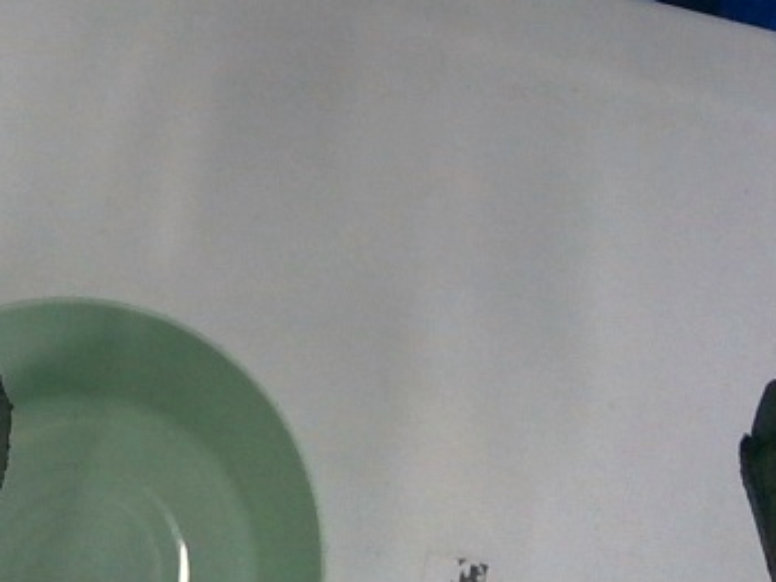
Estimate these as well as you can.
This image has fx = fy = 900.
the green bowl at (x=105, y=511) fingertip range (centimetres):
16.3
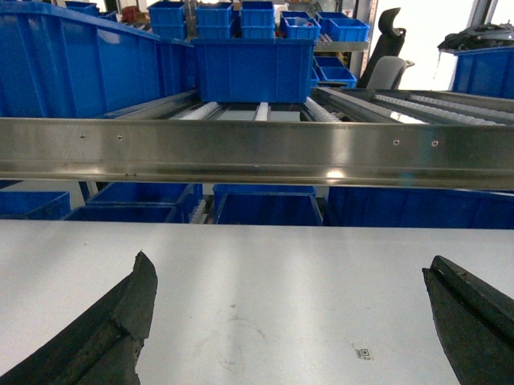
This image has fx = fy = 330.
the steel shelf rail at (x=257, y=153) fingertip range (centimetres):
40.8
